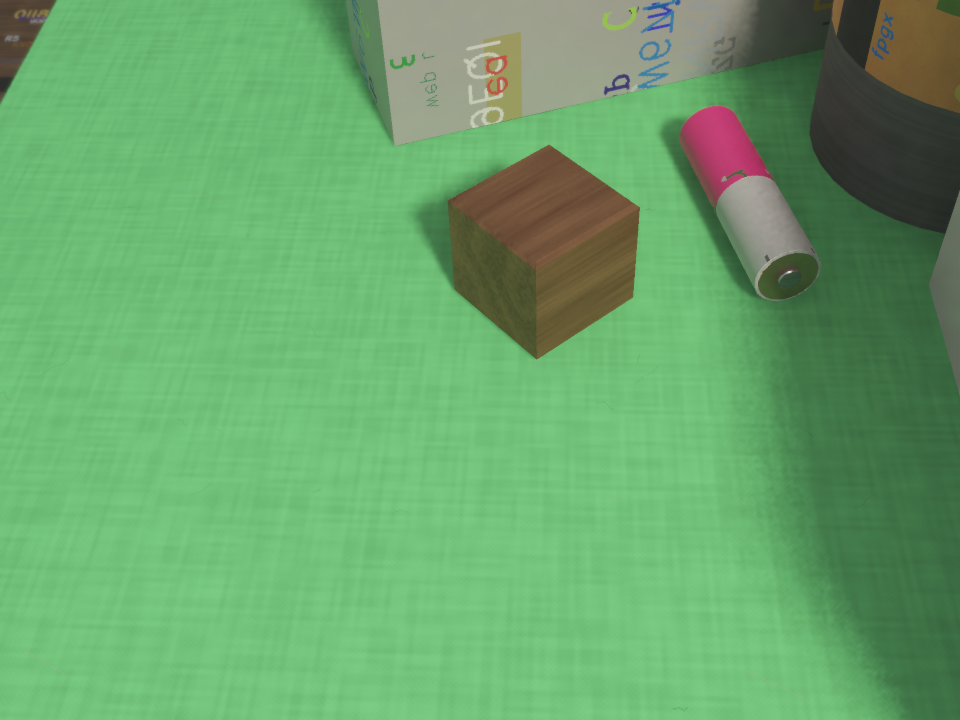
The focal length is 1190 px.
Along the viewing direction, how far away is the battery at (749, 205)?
322 mm.
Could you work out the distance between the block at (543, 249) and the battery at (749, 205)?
68 mm.
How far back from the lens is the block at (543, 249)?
288 mm.
